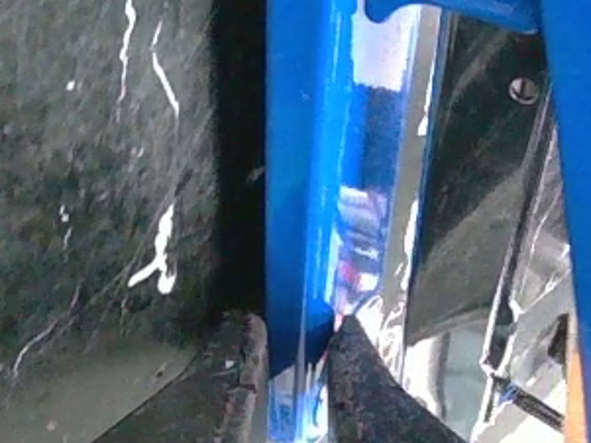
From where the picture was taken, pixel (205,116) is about 11.3 cm away.
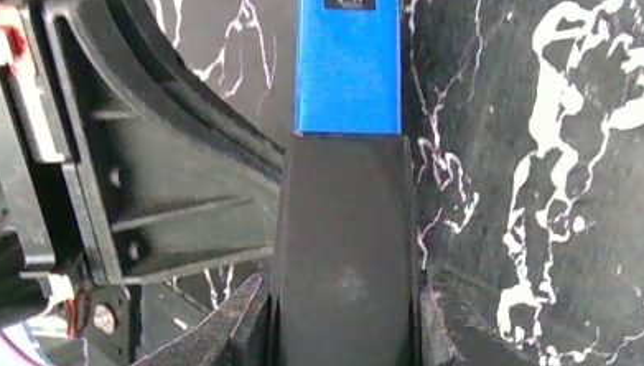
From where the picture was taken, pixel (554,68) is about 23.5 cm away.
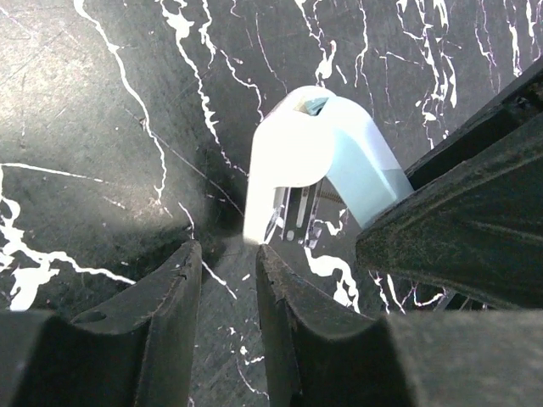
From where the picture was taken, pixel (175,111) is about 14.1 cm away.
